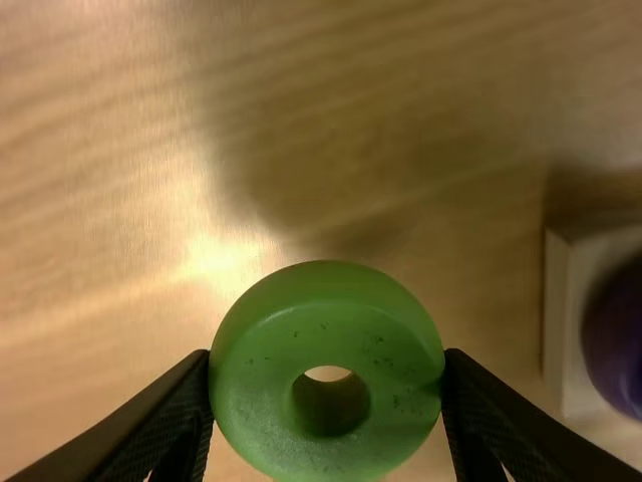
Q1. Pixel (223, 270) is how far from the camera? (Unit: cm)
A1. roughly 14.3 cm

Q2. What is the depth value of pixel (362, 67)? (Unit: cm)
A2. roughly 11.8 cm

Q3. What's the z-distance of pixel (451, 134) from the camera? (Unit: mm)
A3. roughly 128 mm

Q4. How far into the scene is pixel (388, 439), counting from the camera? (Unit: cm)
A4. roughly 8.2 cm

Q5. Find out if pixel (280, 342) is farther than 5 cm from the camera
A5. yes

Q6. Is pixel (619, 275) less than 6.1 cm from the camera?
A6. no

